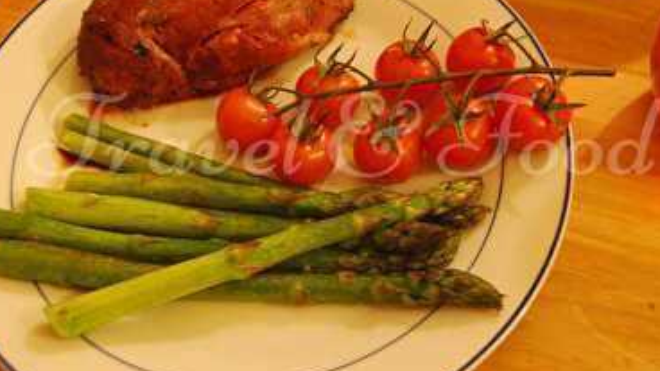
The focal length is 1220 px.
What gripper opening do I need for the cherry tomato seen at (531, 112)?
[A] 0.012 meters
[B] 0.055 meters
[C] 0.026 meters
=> C
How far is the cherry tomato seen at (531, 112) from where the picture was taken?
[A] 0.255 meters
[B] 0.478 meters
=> B
